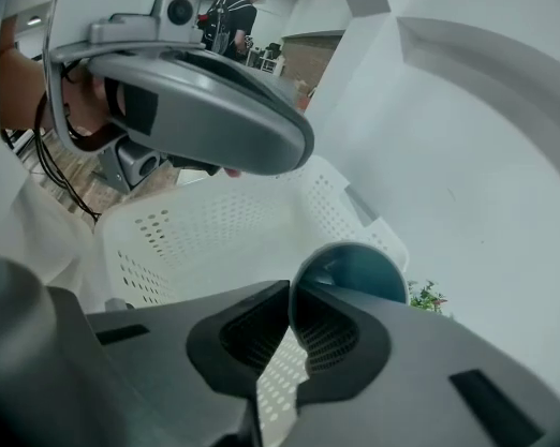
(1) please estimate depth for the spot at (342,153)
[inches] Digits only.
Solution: 31.6
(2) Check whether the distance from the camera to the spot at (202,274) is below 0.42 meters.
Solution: yep
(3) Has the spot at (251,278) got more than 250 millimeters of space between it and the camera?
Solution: yep
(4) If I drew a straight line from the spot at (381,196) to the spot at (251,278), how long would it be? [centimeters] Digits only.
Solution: 58.6
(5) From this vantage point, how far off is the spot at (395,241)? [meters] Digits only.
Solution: 0.241
